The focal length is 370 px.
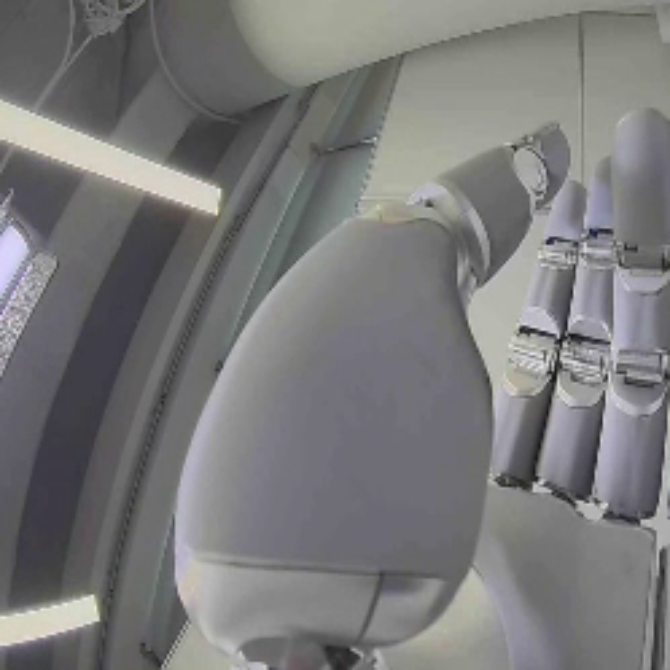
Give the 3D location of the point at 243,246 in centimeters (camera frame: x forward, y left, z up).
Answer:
(201.6, 51.2, 37.2)

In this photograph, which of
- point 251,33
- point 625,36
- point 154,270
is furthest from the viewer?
point 154,270

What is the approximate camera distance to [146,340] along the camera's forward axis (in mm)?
1888

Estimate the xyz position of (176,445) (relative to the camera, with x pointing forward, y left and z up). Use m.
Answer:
(1.797, 0.801, -0.437)

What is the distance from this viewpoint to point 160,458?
175.7 cm

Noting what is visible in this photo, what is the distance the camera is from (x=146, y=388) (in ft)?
5.754

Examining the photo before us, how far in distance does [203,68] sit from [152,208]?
2.179ft

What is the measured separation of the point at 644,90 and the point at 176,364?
229.0 cm

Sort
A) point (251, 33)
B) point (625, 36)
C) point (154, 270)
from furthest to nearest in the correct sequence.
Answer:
point (154, 270), point (251, 33), point (625, 36)

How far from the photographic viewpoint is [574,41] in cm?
106.4

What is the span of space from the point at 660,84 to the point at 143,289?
254.0 cm

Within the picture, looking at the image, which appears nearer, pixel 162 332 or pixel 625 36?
pixel 625 36

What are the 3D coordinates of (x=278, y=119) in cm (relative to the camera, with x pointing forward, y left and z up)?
(211.4, 39.2, 101.7)

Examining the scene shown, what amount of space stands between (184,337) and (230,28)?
1188 mm

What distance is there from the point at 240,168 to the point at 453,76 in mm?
1260

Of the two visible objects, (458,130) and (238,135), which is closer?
(458,130)

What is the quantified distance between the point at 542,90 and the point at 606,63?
28.7 cm

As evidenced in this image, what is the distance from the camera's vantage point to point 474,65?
1330 millimetres

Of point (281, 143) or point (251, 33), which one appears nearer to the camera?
point (251, 33)

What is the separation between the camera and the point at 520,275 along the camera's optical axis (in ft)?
3.085

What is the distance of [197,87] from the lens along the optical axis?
177.9 centimetres

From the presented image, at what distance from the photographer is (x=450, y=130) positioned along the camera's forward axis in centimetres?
129.5

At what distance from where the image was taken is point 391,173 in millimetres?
1406
